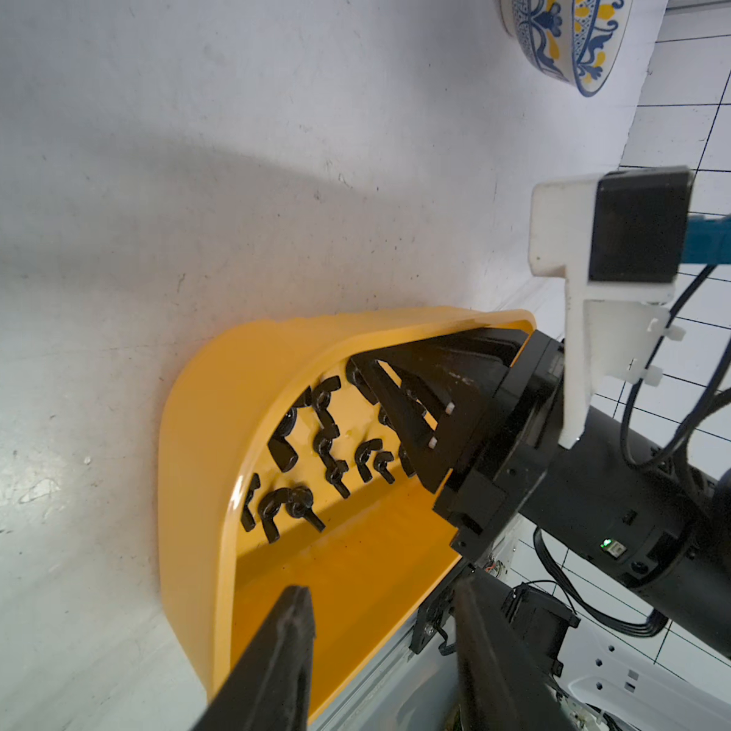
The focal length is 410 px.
how far away is the blue connector from the camera in this shot
Give it in centimeters. Answer: 12.2 cm
To center the gripper on the wing nuts, go left or right? Answer: Left
TCP to the white bracket, side/vertical/depth components? Give it in centimeters. Answer: Right 6.6 cm; up 5.4 cm; forward 7.3 cm
What depth does the camera see the wing nuts at? Give it in centimeters. Answer: 21.6 cm
How far must I translate sideways so my jaws align with the blue connector? Give it in centimeters. Answer: Right 10.4 cm
What vertical offset, in the gripper frame, lies between the blue connector and the gripper's approach axis? Give it in centimeters. Answer: Up 6.4 cm
